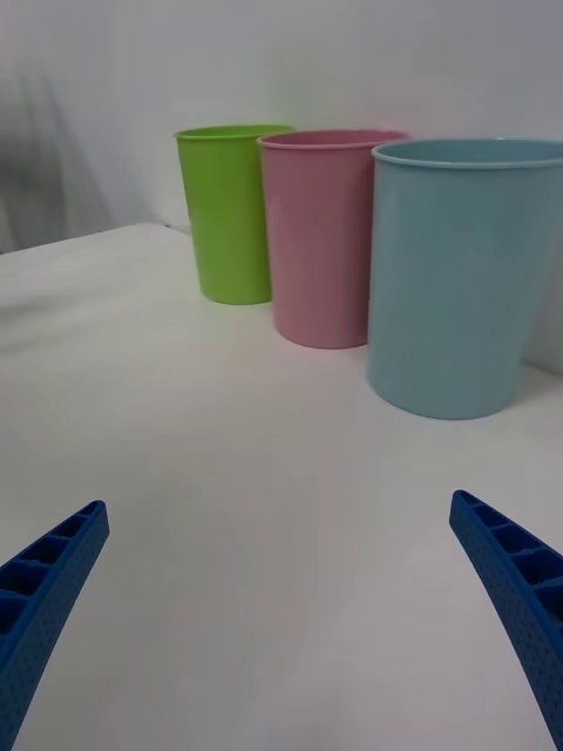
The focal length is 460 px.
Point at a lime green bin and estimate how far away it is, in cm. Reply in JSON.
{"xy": [231, 212], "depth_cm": 59.7}
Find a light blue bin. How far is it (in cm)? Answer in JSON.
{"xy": [460, 276], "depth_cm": 35.7}
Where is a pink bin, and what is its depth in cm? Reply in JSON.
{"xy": [326, 235], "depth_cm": 47.6}
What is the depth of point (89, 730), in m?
0.233
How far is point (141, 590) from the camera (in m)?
0.298
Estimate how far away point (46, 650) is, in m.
0.100
